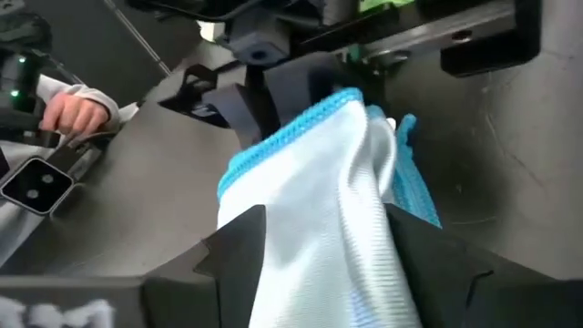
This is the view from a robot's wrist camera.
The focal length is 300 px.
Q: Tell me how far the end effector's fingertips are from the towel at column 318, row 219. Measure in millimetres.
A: The towel at column 318, row 219 is 8 millimetres away.
